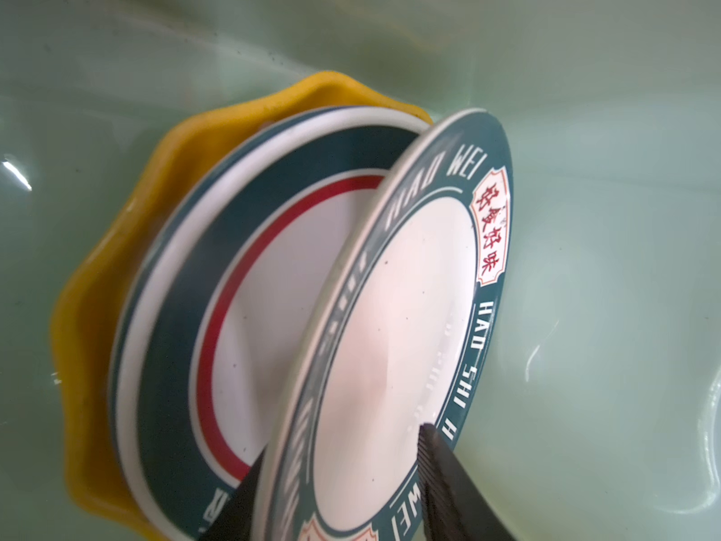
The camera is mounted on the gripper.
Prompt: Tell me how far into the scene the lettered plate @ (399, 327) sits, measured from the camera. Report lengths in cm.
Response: Close to 12.8 centimetres.

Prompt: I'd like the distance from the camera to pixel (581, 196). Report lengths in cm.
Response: The depth is 16.2 centimetres.

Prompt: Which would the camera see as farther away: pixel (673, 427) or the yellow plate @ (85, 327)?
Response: Probably pixel (673, 427).

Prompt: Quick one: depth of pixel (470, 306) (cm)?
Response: The camera is 16.1 centimetres from pixel (470, 306).

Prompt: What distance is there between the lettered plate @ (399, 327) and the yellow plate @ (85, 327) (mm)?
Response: Looks like 101 millimetres.

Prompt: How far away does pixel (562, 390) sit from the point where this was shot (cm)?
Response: 17.9 centimetres or so.

